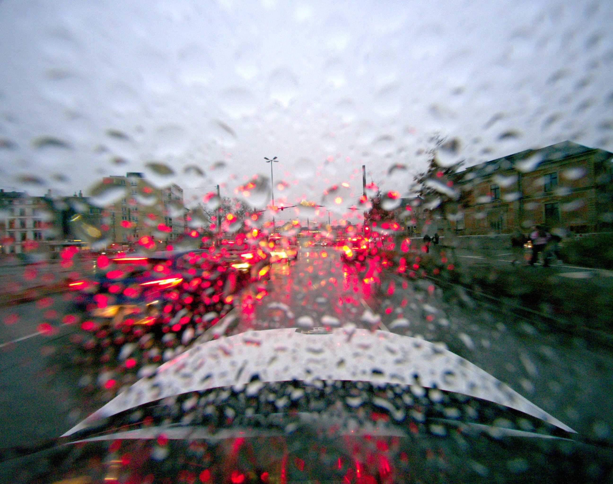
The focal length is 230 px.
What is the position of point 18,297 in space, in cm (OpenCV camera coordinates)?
(-819, 156, 643)

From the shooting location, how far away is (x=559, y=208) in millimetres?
4133

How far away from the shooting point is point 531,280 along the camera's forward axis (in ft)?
17.9

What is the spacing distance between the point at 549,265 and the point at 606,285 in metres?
0.82

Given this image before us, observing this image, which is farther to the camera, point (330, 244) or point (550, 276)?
point (330, 244)

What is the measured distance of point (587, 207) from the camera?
395 centimetres

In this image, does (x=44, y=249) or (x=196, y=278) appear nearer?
(x=196, y=278)

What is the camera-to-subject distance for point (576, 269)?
13.1 feet

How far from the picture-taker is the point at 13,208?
64015 mm

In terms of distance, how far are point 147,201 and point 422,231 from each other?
3033 inches

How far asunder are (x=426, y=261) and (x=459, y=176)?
15.6ft

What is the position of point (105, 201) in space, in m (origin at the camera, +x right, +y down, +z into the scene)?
(-61.15, -11.59, 68.34)

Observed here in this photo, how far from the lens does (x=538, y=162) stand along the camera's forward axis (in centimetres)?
420

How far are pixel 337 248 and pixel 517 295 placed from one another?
41.1ft

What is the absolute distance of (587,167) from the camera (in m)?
3.90

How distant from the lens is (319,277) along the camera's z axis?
9.61 meters

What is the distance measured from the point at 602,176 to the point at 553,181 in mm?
569

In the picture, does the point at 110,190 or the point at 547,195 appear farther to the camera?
the point at 110,190

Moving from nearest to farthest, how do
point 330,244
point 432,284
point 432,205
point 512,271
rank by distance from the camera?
point 512,271 < point 432,284 < point 432,205 < point 330,244

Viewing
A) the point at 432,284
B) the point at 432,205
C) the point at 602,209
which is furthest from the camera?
the point at 432,205

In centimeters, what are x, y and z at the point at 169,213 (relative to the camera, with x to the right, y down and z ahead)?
(-4684, -908, 7617)

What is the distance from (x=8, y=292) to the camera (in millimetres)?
7715

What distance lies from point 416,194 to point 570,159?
5.56m
